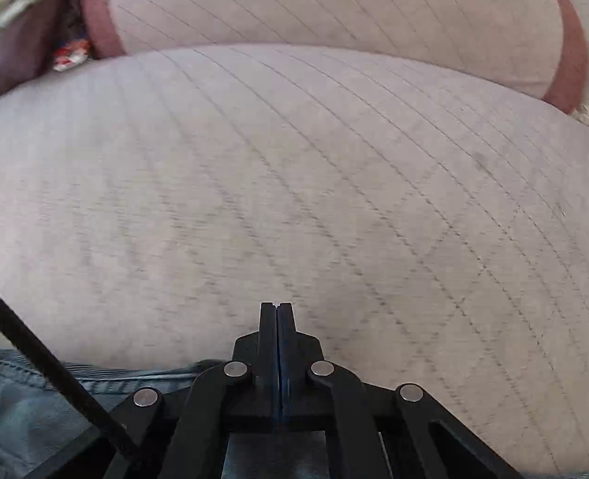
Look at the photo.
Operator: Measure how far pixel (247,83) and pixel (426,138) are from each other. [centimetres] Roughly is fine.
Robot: 16 centimetres
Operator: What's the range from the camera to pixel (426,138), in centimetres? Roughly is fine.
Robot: 20 centimetres
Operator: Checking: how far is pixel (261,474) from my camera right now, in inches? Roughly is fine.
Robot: 4 inches
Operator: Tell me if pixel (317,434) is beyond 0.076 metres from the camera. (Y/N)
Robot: Y
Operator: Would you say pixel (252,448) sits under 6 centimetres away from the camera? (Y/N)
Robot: N
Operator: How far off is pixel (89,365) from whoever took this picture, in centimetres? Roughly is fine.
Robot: 11 centimetres
